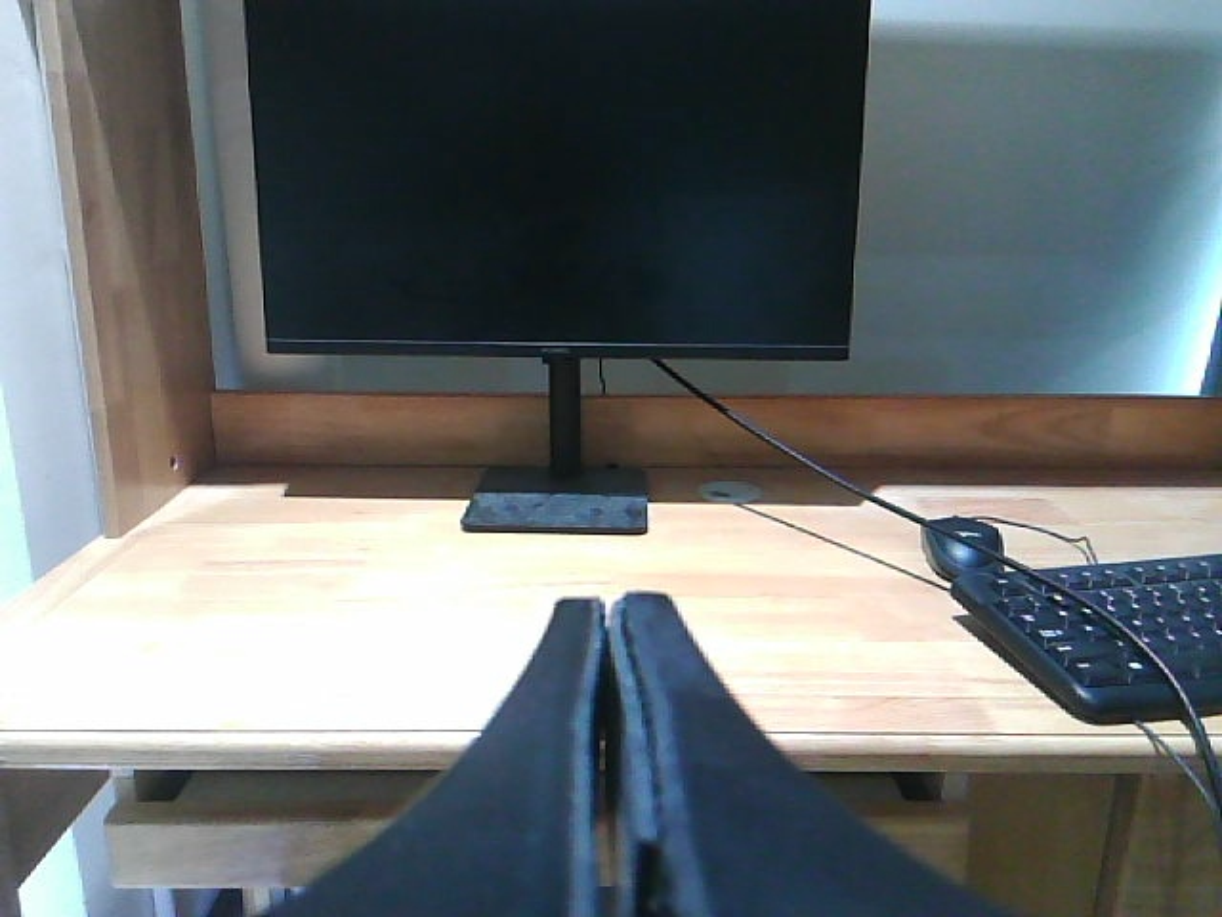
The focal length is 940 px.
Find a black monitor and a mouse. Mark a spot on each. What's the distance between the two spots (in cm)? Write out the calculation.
Black monitor: at (556, 182), depth: about 84.3 cm
Mouse: at (959, 547), depth: about 76.7 cm
Difference in the image plane: about 45.6 cm
Depth difference = 84.3 - 76.7 = 7.6 cm
Total distance = sqrt(difference in the image plane^2 + depth difference^2) = sqrt(45.6^2 + 7.6^2) = 46.2 cm
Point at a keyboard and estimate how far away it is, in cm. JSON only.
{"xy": [1112, 639], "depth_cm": 61.5}
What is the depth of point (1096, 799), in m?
0.618
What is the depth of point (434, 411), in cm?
103.9
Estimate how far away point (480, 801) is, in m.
0.075
